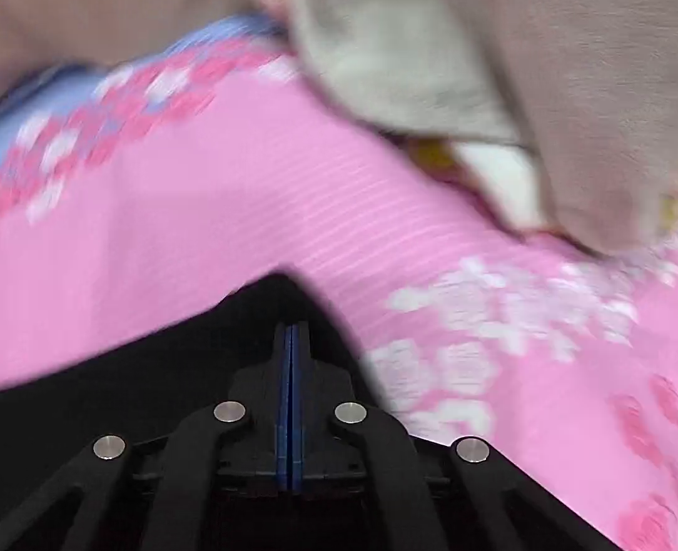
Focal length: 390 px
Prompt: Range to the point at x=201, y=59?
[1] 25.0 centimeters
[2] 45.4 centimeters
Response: [1] 25.0 centimeters

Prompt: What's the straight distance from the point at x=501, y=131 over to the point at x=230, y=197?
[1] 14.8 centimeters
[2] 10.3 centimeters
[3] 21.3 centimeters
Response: [1] 14.8 centimeters

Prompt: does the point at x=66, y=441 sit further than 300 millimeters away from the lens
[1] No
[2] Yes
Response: [1] No

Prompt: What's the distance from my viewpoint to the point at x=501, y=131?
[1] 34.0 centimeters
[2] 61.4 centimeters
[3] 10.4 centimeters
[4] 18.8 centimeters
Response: [4] 18.8 centimeters

